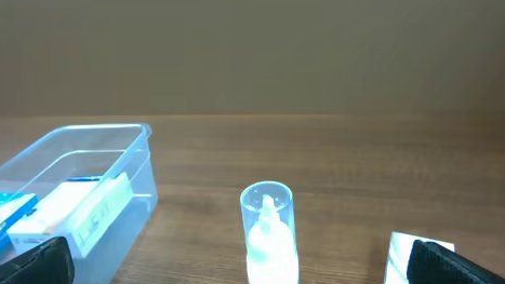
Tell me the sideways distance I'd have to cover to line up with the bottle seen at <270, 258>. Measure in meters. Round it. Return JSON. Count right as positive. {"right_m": 0.01}
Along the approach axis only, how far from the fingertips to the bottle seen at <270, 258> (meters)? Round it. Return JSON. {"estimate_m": 0.07}
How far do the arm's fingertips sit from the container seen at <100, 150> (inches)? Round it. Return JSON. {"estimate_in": 15}
